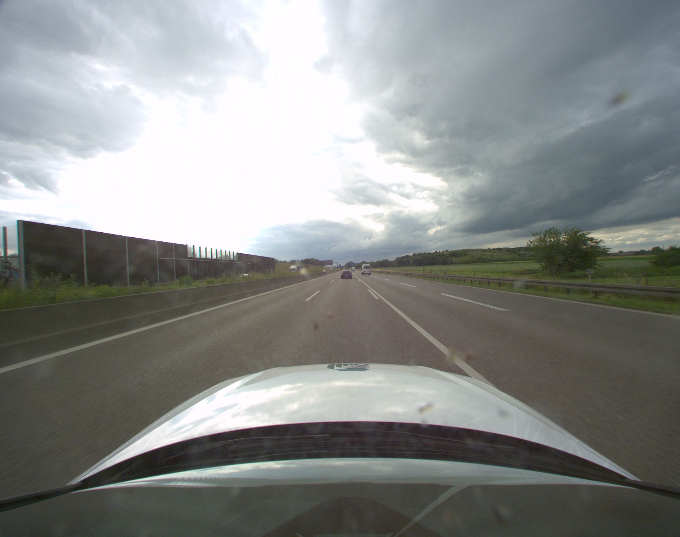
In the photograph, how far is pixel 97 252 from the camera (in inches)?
1097

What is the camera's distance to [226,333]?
248 inches

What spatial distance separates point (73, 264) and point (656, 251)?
3174 inches

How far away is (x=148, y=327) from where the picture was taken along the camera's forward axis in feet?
23.8

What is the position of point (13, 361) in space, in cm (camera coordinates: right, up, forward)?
(-610, -171, 468)

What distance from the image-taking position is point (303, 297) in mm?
14101

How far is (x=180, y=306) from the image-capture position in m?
9.74

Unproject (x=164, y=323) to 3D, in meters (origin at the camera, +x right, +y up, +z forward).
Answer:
(-5.58, -1.73, 7.86)

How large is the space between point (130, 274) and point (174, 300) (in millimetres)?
30361

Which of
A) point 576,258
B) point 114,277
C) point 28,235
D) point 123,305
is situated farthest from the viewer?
point 576,258

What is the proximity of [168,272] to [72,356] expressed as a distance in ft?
132

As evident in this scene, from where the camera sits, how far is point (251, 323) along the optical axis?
752 cm

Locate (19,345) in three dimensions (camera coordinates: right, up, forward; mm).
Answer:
(-6275, -1501, 4911)

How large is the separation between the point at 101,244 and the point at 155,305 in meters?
28.9

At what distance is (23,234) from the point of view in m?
21.5

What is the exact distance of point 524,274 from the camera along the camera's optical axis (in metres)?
49.4

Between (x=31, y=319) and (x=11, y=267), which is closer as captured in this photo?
(x=31, y=319)

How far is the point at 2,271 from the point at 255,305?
98.8 ft

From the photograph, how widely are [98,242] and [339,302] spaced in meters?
31.6

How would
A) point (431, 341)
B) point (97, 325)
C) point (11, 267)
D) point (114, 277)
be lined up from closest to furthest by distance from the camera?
point (431, 341), point (97, 325), point (11, 267), point (114, 277)

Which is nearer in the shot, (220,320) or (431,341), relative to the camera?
(431,341)

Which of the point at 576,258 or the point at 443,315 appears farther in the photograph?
the point at 576,258

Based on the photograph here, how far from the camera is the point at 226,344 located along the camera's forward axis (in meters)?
5.36
